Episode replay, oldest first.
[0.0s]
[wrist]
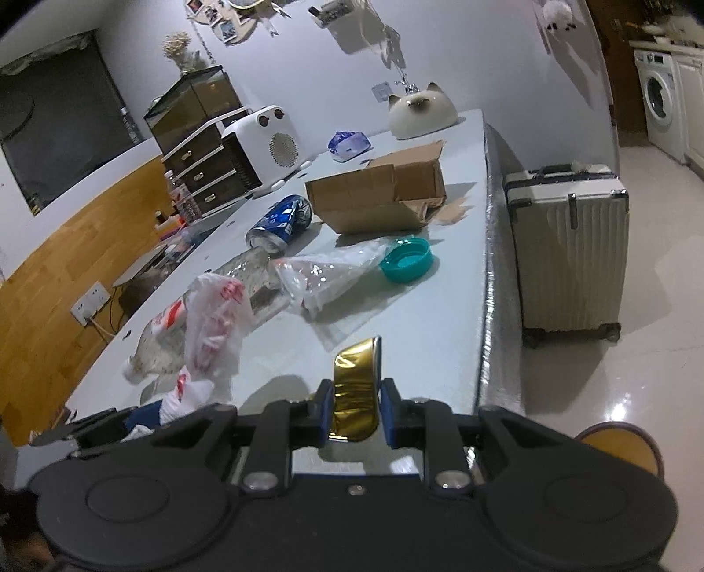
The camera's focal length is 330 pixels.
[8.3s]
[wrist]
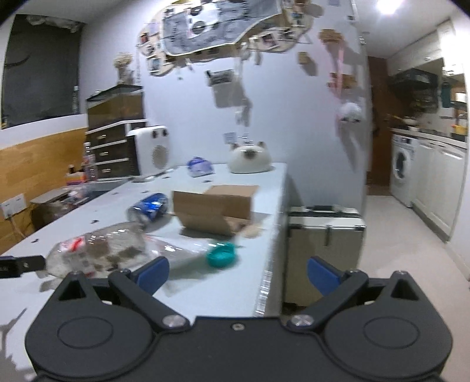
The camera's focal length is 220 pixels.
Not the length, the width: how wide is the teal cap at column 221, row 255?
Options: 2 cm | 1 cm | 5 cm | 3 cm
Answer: 5 cm
